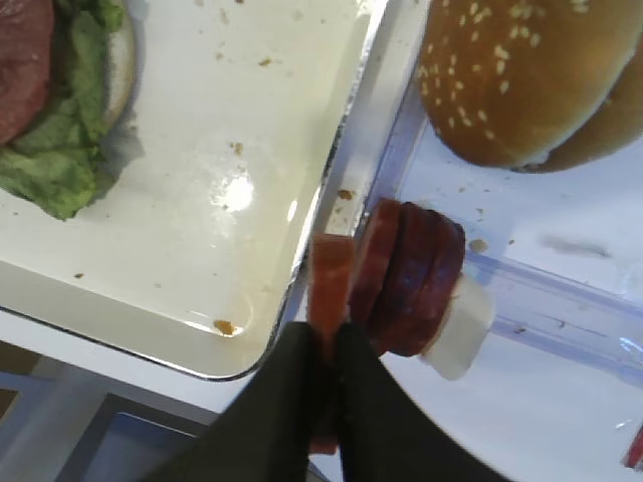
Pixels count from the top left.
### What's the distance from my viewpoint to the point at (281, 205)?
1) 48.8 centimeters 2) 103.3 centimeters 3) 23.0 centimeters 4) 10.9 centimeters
3) 23.0 centimeters

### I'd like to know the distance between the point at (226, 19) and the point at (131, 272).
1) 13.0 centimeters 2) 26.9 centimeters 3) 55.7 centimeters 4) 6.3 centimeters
1) 13.0 centimeters

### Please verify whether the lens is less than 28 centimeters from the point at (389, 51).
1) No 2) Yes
2) Yes

